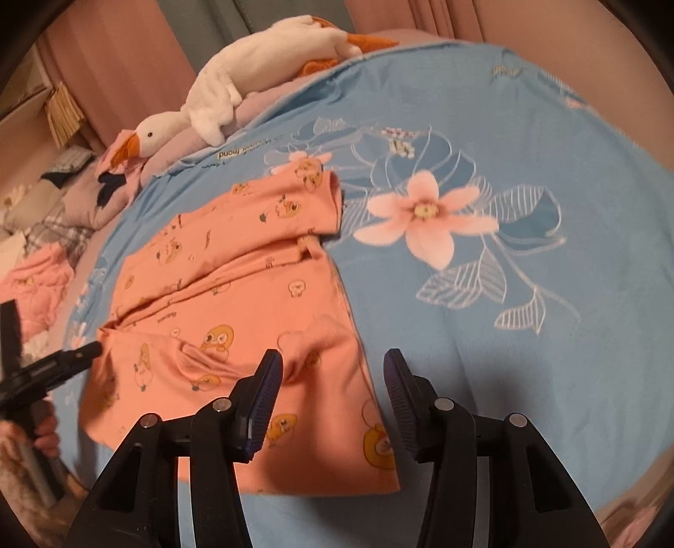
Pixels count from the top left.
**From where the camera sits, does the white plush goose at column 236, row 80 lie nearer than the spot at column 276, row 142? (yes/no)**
No

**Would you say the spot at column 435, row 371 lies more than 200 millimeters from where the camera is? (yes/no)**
No

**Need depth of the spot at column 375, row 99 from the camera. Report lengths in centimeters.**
The spot at column 375, row 99 appears at a camera distance of 38.6 centimeters.

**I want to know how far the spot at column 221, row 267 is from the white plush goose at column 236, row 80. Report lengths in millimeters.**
Between the spot at column 221, row 267 and the white plush goose at column 236, row 80, the distance is 590 millimeters.

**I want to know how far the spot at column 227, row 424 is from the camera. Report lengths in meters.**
The spot at column 227, row 424 is at a depth of 0.068 meters.

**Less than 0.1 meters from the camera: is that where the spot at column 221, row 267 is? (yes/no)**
No

